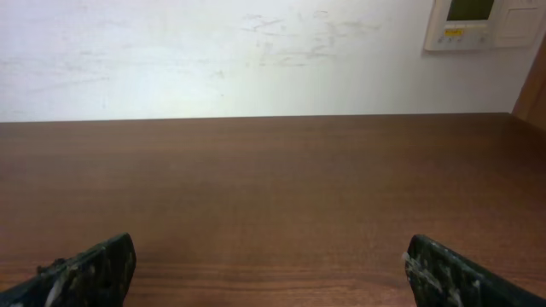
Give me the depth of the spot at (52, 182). 16.4 inches.
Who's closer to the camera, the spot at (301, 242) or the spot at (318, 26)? It's the spot at (301, 242).
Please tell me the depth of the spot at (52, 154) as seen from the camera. The spot at (52, 154) sits about 19.4 inches away.
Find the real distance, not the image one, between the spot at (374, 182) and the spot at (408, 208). Around 2.5 inches, point to point.
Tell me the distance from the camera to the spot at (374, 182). Roughly 16.0 inches from the viewpoint.
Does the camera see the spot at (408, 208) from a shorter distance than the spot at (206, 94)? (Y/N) Y
